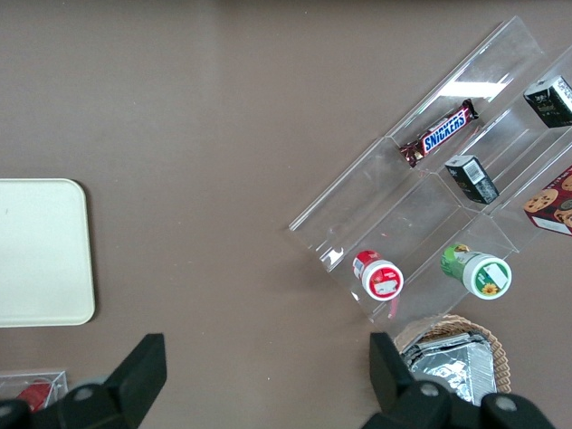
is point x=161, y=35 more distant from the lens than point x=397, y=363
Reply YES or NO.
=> YES.
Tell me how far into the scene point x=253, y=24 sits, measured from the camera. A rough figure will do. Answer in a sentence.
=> Looking through the camera, point x=253, y=24 is about 573 mm away.
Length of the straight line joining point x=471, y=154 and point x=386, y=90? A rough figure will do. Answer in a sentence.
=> Measured in 3D, the distance from point x=471, y=154 to point x=386, y=90 is 177 mm.
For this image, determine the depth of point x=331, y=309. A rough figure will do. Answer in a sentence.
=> Point x=331, y=309 is at a depth of 639 mm.
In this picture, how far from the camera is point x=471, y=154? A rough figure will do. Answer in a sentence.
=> The camera's distance to point x=471, y=154 comes out to 597 mm.
